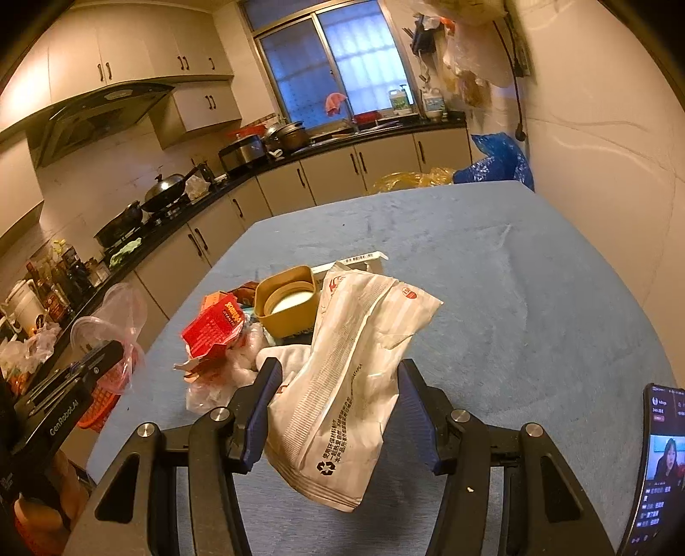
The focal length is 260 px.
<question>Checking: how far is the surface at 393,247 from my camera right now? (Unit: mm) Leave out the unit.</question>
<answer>380</answer>
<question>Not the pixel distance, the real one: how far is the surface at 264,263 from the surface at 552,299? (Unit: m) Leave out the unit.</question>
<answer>0.444</answer>
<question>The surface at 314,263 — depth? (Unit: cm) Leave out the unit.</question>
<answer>40.7</answer>
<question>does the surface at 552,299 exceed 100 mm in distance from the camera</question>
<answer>Yes</answer>
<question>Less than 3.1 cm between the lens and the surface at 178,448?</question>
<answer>No</answer>
